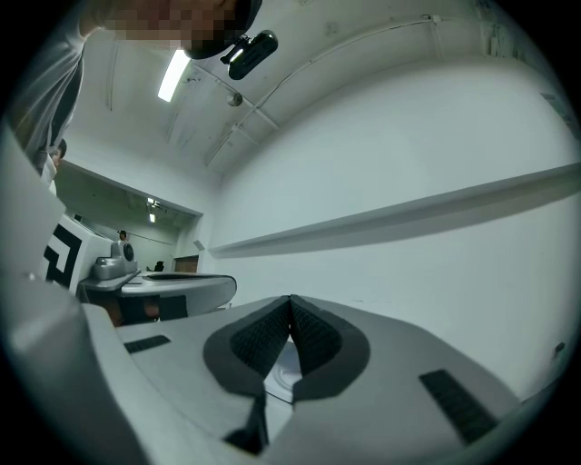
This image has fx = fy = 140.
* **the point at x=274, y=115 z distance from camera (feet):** 4.5
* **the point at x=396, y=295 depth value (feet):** 1.8
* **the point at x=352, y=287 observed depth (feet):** 2.3
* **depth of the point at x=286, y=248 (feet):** 3.6
